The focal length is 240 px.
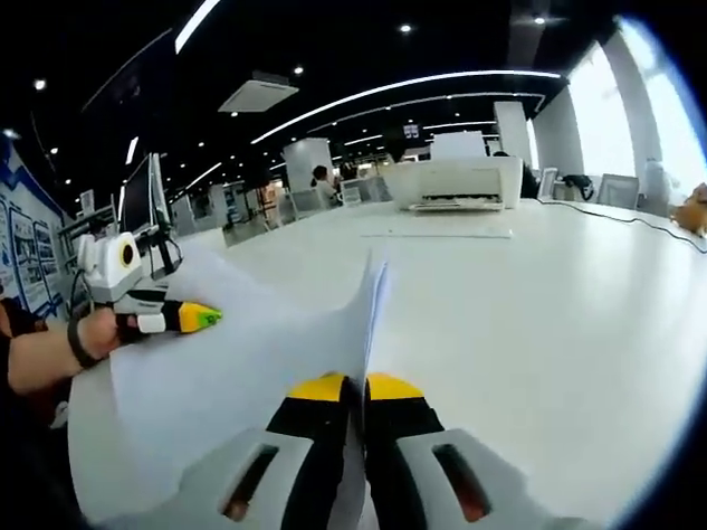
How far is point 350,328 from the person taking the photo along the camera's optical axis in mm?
181

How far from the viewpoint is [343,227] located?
2.030 feet

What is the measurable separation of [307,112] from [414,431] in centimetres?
494.3

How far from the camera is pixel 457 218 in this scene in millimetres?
509

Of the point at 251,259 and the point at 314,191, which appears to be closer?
the point at 251,259

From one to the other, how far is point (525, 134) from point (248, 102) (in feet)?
17.590

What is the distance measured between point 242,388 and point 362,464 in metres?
0.093

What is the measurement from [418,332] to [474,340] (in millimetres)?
41

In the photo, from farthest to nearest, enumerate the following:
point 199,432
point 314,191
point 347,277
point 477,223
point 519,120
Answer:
point 519,120, point 314,191, point 477,223, point 347,277, point 199,432

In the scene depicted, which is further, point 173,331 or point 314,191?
point 314,191

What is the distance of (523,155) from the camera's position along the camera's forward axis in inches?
146.71

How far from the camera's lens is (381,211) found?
77.1cm

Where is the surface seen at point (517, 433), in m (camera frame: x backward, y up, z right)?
(-0.066, -0.076, 0.075)

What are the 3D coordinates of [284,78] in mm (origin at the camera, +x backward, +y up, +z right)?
(-2414, 2595, -960)

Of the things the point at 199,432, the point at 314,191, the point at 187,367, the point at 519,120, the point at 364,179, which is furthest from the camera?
the point at 519,120

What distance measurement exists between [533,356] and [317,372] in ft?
0.453

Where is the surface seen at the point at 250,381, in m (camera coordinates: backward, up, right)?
(-0.132, -0.078, -0.069)

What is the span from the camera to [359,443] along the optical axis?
84 mm

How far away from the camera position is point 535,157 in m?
4.116

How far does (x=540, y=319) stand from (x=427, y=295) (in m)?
0.105

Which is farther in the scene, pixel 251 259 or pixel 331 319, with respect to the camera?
pixel 251 259

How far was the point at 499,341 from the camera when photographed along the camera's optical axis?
129mm

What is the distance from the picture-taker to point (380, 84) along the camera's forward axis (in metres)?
3.146
